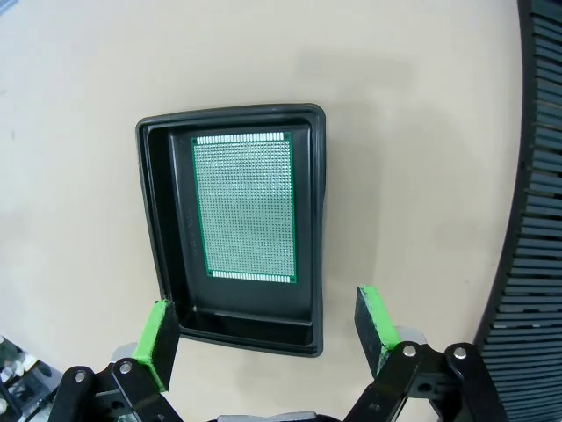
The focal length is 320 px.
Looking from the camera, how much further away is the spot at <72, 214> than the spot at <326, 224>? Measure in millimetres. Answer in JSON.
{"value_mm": 59}

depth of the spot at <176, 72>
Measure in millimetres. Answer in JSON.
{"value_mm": 226}

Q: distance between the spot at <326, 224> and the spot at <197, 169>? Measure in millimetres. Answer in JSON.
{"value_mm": 110}

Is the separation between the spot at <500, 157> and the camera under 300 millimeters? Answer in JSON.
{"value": true}

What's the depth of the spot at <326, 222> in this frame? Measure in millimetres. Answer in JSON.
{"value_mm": 237}

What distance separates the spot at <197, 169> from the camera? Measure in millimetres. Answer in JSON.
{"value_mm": 245}

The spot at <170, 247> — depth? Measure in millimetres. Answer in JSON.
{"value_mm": 254}

